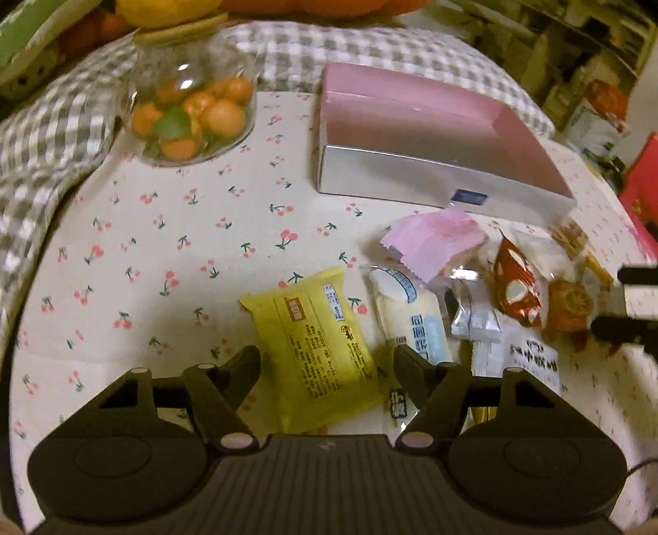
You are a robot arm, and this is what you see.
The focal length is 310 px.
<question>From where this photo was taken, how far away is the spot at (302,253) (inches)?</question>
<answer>The depth is 8.1 in.</answer>
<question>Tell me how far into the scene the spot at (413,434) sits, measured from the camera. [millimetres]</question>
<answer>Maybe 62 mm.</answer>
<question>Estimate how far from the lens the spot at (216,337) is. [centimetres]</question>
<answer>16.9 cm or so.</answer>
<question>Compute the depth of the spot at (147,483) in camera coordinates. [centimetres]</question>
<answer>4.0 cm.</answer>
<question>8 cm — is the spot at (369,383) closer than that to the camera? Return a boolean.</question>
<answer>false</answer>
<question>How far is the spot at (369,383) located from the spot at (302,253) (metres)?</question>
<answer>The distance is about 0.099 m.</answer>
